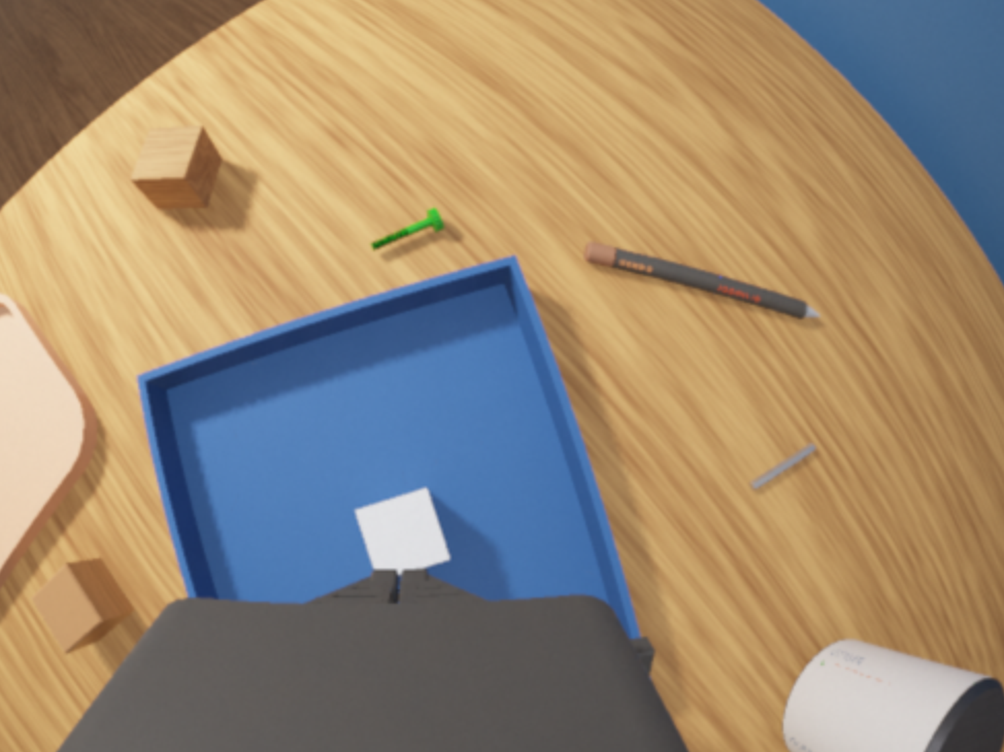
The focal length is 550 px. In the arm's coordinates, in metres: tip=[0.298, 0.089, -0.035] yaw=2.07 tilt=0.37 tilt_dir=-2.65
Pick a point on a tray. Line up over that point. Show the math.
Tray: at (378, 431)
Going straight down, the gripper lands at: (409, 554)
Error right in the image ≈ -0.013 m
Error up in the image ≈ 0.051 m
Image right, in the arm's axes = (cos(yaw), sin(yaw)) = (cos(2.07), sin(2.07)) = (-0.479, 0.878)
Image up, in the arm's axes = (-sin(yaw), cos(yaw)) = (-0.878, -0.479)
Move = error right × image right + error up × image up = -0.013 × (-0.479, 0.878) + 0.051 × (-0.878, -0.479) = (-0.039, -0.036) m
New position = tip + move = (0.298, 0.089) + (-0.039, -0.036) = (0.259, 0.053) m
Distance to move = √((-0.039)² + (-0.036)²) = 0.053 m
Lined up to begin with (within 0.02 m)? 0.053 ≥ 0.02, so no
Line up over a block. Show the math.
Block: at (403, 532)
Going straight down, the gripper lands at: (409, 554)
Error right in the image ≈ -0.002 m
Error up in the image ≈ 0.008 m
Image right, in the arm's axes = (cos(yaw), sin(yaw)) = (cos(2.07), sin(2.07)) = (-0.479, 0.878)
Image up, in the arm's axes = (-sin(yaw), cos(yaw)) = (-0.878, -0.479)
Move = error right × image right + error up × image up = -0.002 × (-0.479, 0.878) + 0.008 × (-0.878, -0.479) = (-0.006, -0.006) m
New position = tip + move = (0.298, 0.089) + (-0.006, -0.006) = (0.292, 0.083) m
Distance to move = √((-0.006)² + (-0.006)²) = 0.008 m
Lined up to begin with (within 0.02 m)? 0.008 < 0.02, so yes
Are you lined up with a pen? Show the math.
Pen: at (695, 279)
Going straight down, the gripper lands at: (409, 554)
Error right in the image ≈ 0.144 m
Error up in the image ≈ 0.121 m
Image right, in the arm's axes = (cos(yaw), sin(yaw)) = (cos(2.07), sin(2.07)) = (-0.479, 0.878)
Image up, in the arm's axes = (-sin(yaw), cos(yaw)) = (-0.878, -0.479)
Move = error right × image right + error up × image up = 0.144 × (-0.479, 0.878) + 0.121 × (-0.878, -0.479) = (-0.175, 0.068) m
New position = tip + move = (0.298, 0.089) + (-0.175, 0.068) = (0.123, 0.157) m
Distance to move = √((-0.175)² + 0.068²) = 0.188 m
Lined up (within 0.02 m)? 0.188 ≥ 0.02, so no
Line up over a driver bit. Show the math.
Driver bit: at (782, 466)
Going straight down, the gripper lands at: (409, 554)
Error right in the image ≈ 0.188 m
Error up in the image ≈ 0.025 m
Image right, in the arm's axes = (cos(yaw), sin(yaw)) = (cos(2.07), sin(2.07)) = (-0.479, 0.878)
Image up, in the arm's axes = (-sin(yaw), cos(yaw)) = (-0.878, -0.479)
Move = error right × image right + error up × image up = 0.188 × (-0.479, 0.878) + 0.025 × (-0.878, -0.479) = (-0.112, 0.153) m
New position = tip + move = (0.298, 0.089) + (-0.112, 0.153) = (0.186, 0.242) m
Distance to move = √((-0.112)² + 0.153²) = 0.190 m
Lined up to begin with (within 0.02 m)? 0.190 ≥ 0.02, so no
